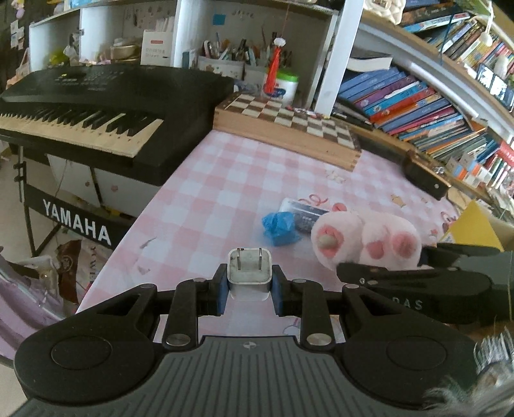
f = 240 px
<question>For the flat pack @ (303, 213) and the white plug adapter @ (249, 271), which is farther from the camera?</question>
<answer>The flat pack.</answer>
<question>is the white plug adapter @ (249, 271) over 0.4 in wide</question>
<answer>Yes.</answer>
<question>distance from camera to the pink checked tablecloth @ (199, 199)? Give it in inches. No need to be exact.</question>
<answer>~12 in.</answer>
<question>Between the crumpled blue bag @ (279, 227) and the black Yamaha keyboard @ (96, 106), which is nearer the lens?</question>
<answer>The crumpled blue bag.</answer>
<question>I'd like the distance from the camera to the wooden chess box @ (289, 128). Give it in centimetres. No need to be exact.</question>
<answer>~41 cm.</answer>
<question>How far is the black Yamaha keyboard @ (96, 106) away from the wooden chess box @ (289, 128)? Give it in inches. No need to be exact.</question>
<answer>~16 in.</answer>
